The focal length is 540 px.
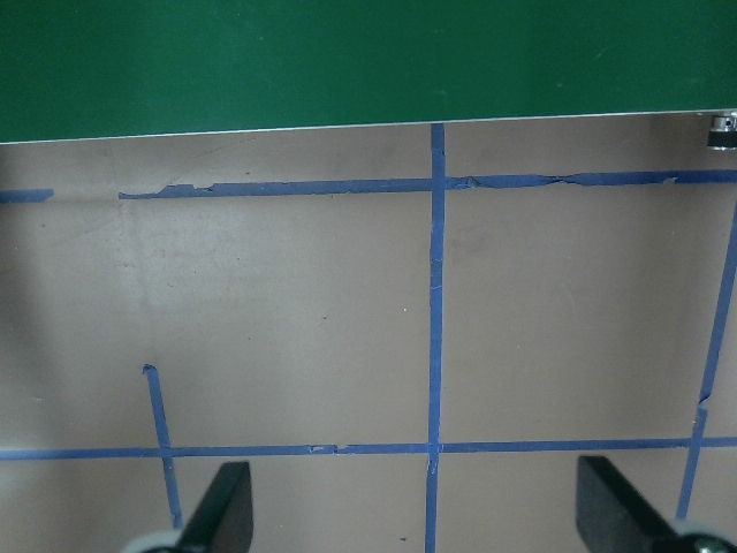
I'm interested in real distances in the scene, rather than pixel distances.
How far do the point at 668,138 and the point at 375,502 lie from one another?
39.8cm

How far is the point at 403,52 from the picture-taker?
319mm

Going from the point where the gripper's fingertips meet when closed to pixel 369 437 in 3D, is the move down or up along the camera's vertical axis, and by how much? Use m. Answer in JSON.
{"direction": "down", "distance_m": 0.087}

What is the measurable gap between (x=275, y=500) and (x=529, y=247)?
328 mm

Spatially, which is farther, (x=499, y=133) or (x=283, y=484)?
(x=283, y=484)

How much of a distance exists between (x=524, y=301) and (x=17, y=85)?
38.6cm

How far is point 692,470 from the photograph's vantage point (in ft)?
1.61

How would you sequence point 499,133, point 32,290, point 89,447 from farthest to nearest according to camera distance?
1. point 89,447
2. point 32,290
3. point 499,133

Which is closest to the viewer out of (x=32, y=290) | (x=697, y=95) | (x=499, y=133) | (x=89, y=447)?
(x=697, y=95)

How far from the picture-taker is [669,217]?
418 millimetres

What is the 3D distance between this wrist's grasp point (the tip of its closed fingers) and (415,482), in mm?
362

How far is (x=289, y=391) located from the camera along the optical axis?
0.47 meters

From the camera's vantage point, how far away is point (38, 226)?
42.5 cm

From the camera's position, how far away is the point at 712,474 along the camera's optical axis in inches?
19.29

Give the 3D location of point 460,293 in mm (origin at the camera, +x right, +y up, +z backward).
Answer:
(73, -14, -439)

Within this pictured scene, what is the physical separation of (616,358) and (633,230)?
111mm

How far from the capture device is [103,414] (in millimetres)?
477

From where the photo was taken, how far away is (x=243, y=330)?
0.45 metres

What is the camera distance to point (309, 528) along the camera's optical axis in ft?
1.69

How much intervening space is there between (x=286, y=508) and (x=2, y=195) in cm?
36.3

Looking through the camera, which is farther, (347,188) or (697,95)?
(347,188)

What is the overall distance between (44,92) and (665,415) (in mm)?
536

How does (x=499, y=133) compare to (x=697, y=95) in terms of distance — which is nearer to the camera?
(x=697, y=95)

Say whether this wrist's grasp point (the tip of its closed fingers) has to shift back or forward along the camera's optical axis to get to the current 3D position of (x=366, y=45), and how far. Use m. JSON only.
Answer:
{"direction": "forward", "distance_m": 0.158}

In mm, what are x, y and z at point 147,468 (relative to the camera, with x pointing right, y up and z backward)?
(-206, -177, -495)

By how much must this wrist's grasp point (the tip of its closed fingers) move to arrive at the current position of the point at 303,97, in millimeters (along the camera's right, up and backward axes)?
(-53, 167, -166)

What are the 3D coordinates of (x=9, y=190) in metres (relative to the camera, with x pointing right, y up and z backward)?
(-0.282, 0.067, -0.417)
